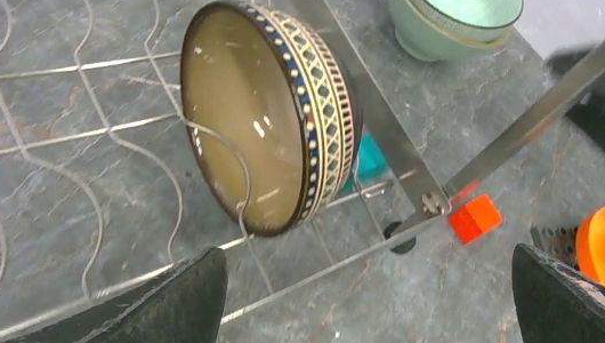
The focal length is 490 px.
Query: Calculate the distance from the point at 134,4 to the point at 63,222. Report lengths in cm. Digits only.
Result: 17.1
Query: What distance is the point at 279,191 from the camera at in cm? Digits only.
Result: 25.3
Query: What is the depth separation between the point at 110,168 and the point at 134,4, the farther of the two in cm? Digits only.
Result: 6.5
